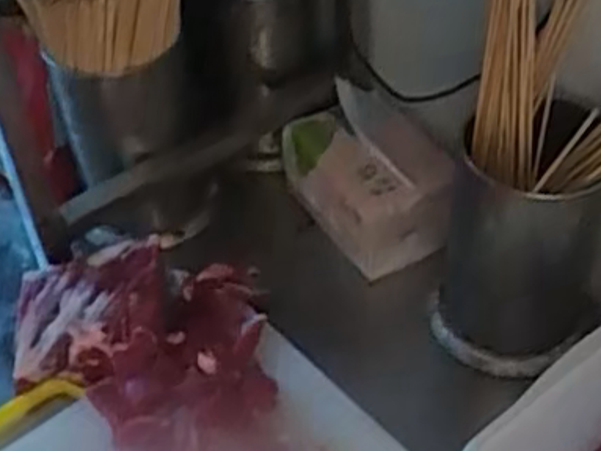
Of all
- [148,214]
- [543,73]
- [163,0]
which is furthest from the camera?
[148,214]

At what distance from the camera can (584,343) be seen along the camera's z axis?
498 millimetres

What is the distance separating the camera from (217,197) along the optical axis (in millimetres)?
761

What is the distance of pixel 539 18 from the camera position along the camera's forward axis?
559mm

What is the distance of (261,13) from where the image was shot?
71.2 cm

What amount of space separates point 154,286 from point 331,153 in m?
0.162

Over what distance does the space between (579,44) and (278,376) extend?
0.923ft

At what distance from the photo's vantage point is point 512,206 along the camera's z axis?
55.5 cm

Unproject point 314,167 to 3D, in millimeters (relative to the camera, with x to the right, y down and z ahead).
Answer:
(10, -42, 690)

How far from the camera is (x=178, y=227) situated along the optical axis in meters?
0.741

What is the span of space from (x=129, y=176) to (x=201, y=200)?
86 mm

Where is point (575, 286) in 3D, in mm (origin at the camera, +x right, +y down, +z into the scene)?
(189, 42, 645)

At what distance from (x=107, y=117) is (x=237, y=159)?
12.5 centimetres

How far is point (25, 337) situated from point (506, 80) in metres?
0.349

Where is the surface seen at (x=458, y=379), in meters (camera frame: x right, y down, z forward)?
(0.139, 0.135, 0.827)

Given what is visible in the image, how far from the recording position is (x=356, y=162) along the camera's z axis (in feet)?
2.205

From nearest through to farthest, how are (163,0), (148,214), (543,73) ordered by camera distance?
(543,73)
(163,0)
(148,214)

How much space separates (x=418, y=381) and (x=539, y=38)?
1.197 ft

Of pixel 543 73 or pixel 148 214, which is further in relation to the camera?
pixel 148 214

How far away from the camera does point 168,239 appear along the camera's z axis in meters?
0.742

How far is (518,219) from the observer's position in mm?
562

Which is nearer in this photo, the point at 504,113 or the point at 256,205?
the point at 504,113
